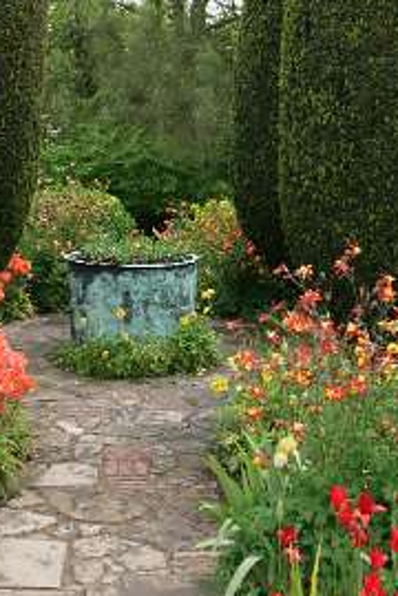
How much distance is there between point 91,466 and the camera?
17.3 ft

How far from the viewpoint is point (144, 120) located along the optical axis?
13.1 m

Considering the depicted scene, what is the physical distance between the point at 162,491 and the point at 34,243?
4.67 m

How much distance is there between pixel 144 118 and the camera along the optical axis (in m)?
13.1

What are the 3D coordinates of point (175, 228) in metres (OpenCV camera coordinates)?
(-0.22, -0.66, 10.69)

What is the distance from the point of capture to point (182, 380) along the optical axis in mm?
6971

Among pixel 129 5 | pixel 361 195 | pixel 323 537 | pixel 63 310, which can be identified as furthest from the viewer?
pixel 129 5

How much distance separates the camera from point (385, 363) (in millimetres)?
4248

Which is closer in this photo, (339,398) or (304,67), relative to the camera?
(339,398)

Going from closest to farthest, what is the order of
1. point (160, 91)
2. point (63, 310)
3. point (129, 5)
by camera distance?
point (63, 310), point (160, 91), point (129, 5)

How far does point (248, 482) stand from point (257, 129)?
467 cm

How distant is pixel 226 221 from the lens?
9712 millimetres

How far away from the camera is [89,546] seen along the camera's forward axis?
4379 mm

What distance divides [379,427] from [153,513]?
1306 mm

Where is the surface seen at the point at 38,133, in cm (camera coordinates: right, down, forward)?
(-114, -117, 792)

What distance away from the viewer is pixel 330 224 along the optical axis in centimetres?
616

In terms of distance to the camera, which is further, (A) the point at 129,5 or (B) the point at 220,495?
(A) the point at 129,5

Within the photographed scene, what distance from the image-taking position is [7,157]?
760 centimetres

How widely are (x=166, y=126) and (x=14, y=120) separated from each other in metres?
5.43

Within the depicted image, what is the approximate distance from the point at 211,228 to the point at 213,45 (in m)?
4.26

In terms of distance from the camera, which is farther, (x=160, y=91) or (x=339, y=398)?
(x=160, y=91)

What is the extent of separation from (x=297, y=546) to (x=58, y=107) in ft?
36.7

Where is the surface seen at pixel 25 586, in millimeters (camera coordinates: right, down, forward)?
(-604, 995, 3999)
